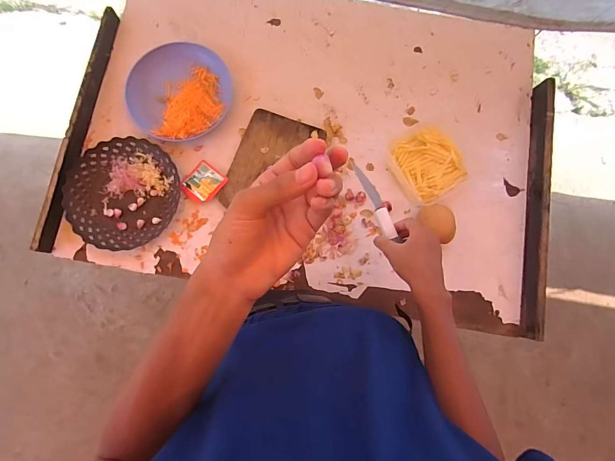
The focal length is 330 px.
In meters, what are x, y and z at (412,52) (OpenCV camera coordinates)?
(0.238, -0.408, 0.777)

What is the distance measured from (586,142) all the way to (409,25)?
1.336 metres

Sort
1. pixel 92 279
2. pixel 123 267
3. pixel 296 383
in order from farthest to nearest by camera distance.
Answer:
pixel 92 279
pixel 123 267
pixel 296 383

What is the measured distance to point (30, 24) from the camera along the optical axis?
1609 mm

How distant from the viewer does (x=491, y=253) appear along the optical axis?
712 mm

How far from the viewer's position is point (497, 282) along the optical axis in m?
0.705

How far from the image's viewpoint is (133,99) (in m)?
0.678

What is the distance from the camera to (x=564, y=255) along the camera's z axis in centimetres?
164.3

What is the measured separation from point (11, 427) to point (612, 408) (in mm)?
2555

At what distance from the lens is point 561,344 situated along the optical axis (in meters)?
1.557

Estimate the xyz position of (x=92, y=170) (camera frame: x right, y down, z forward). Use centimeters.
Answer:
(-45.6, -12.9, 67.2)

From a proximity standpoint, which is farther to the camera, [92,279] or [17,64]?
[17,64]

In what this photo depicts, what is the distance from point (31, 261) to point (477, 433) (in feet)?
5.581

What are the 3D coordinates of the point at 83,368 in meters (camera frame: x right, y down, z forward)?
(-0.933, 0.569, 1.330)

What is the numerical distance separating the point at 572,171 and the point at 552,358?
838 mm

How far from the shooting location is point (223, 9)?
755 millimetres

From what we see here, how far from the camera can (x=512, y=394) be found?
1480 mm

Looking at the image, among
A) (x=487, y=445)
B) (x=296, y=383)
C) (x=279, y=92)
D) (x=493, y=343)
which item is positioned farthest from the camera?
(x=493, y=343)

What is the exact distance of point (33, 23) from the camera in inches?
63.22

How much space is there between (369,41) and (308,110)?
221mm

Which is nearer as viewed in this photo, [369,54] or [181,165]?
[181,165]

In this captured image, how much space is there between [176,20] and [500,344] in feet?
5.768

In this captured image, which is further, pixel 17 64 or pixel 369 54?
pixel 17 64
